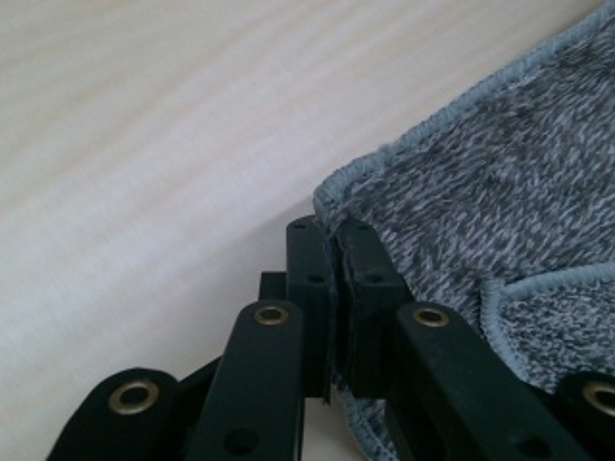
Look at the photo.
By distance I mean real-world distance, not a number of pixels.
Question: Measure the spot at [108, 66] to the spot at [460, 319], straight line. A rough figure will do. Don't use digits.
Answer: Sixteen centimetres.

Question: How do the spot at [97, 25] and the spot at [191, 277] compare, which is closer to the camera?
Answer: The spot at [191, 277].

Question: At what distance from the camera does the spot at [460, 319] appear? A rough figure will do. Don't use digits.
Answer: Seven centimetres.

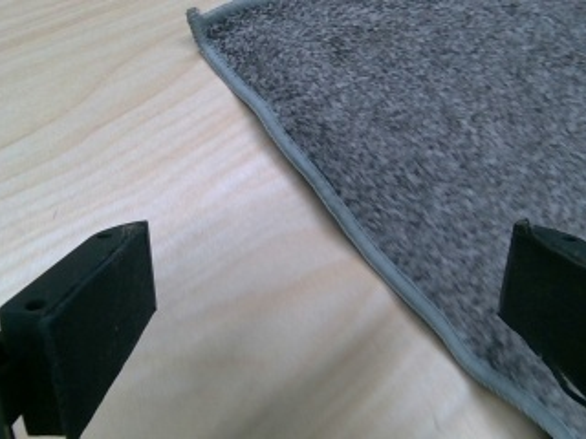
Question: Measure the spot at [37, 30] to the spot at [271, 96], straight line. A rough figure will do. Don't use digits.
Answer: Eleven centimetres.

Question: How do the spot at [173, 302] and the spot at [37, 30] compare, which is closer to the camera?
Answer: The spot at [173, 302].

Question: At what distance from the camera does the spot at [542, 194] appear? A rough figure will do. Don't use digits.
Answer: Sixteen centimetres.

